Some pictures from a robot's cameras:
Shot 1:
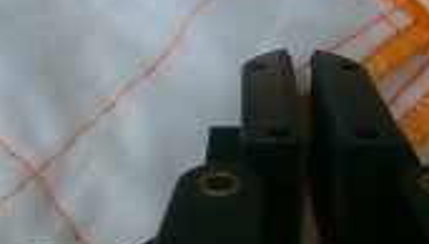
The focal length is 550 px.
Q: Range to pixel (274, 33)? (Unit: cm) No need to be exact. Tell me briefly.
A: 12cm from the camera.
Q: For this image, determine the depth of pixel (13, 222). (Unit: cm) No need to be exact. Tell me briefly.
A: 9cm or so.
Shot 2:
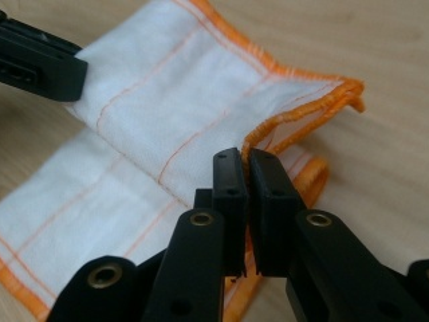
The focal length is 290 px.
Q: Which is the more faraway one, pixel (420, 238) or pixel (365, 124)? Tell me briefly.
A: Pixel (365, 124) is the more distant one.
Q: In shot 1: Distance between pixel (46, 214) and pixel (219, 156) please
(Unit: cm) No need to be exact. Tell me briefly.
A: ~3cm
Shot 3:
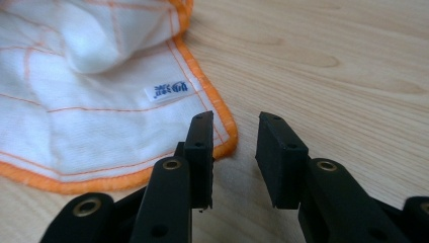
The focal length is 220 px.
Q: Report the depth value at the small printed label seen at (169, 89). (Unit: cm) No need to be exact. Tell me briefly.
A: I'd say 14cm.
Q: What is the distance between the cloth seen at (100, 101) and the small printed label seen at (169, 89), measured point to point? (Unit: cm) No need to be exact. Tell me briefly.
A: They're about 4cm apart.
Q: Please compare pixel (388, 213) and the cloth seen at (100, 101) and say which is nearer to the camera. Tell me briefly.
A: Pixel (388, 213) is in front.
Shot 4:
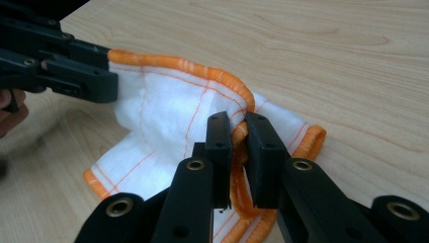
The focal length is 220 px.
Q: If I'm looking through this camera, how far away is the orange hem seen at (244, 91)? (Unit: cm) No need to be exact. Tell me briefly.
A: I'd say 10cm.
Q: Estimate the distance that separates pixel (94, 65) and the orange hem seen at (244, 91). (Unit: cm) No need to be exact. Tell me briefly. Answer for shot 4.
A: I'd say 12cm.
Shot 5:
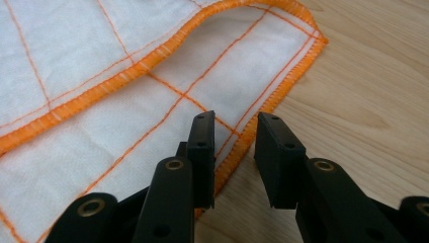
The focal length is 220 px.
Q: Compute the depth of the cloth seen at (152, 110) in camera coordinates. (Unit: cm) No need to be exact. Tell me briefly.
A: 12cm from the camera.
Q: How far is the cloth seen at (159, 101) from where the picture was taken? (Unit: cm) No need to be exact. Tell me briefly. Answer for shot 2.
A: 13cm.
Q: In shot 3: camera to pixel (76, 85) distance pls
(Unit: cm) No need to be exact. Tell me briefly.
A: Roughly 13cm from the viewpoint.
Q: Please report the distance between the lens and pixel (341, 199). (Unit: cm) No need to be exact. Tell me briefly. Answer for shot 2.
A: Estimated at 14cm.
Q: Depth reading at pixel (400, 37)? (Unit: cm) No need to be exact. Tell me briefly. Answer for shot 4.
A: It's about 18cm away.
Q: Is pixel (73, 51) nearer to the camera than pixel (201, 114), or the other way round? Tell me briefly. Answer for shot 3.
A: Pixel (201, 114), by the look of it.
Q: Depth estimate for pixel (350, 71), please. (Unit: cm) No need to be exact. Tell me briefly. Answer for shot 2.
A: About 17cm.
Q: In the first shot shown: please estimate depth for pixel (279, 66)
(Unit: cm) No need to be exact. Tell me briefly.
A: The camera is 10cm from pixel (279, 66).
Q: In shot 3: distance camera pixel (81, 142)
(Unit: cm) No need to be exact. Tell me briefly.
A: I'd say 12cm.
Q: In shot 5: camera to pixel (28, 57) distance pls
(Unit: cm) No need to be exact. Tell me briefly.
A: Somewhere near 13cm.
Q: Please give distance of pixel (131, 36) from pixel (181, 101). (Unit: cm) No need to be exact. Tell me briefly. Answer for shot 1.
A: My estimate is 2cm.
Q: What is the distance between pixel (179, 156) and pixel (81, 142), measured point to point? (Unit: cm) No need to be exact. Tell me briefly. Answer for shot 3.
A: It's about 7cm.
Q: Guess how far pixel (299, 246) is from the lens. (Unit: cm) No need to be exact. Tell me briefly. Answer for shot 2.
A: Its depth is about 7cm.
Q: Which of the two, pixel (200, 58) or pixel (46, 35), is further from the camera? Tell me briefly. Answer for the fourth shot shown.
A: Pixel (200, 58) lies farther out.
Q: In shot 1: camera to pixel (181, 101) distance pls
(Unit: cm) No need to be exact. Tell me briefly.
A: About 11cm.
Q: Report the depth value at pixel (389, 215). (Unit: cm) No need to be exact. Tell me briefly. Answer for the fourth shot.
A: Around 5cm.
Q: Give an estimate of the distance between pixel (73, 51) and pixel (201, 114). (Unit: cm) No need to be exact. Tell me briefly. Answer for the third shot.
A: Somewhere around 8cm.
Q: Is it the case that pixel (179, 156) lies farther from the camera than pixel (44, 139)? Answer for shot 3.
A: no
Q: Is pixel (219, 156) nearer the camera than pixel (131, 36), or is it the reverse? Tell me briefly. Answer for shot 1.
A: That's pixel (219, 156).
